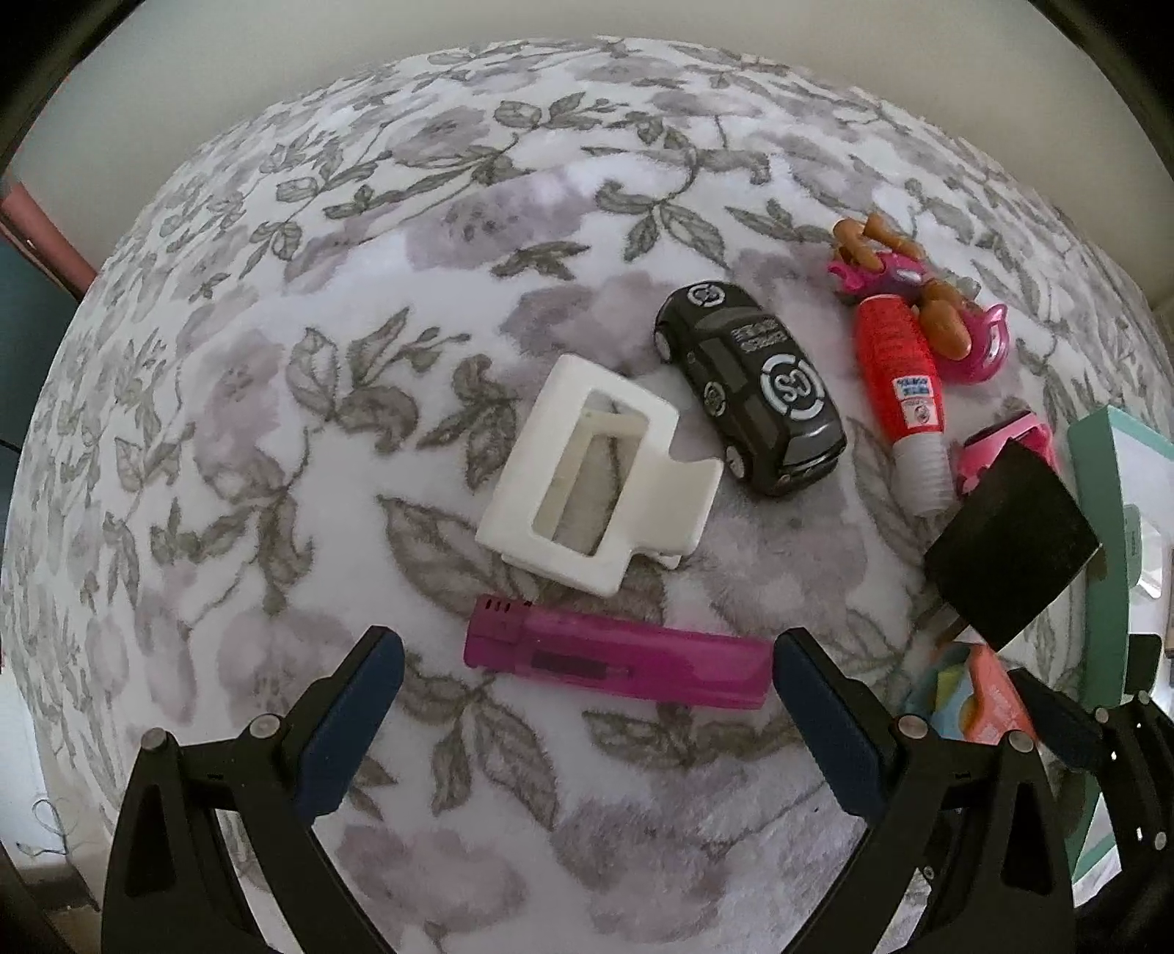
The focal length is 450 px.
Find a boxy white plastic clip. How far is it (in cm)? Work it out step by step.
Position in the image: (666, 498)
Edges: (565, 584), (652, 393)
Apparent size = √((652 − 565)² + (584 − 393)²) = 210 px
Real size ≈ 5.0 cm
Depth = focal length × real size / apparent size = 450 × 5.0 / 210 = 10.7 cm
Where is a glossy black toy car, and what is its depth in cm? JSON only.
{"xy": [756, 382], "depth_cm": 10.5}
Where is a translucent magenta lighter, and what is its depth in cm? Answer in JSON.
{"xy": [617, 657], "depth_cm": 10.7}
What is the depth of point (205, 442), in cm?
14.1
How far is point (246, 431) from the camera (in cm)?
14.0
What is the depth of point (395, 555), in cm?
12.5
